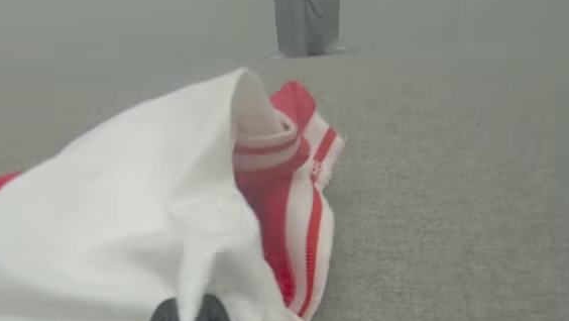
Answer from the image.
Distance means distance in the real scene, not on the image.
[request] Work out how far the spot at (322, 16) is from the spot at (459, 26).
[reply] approx. 15.0 centimeters
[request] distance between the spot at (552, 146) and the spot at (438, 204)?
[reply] approx. 6.3 centimeters
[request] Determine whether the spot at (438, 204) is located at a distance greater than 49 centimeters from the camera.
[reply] no
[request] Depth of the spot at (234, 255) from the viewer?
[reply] approx. 10.5 centimeters
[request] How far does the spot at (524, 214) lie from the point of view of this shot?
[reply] approx. 20.0 centimeters
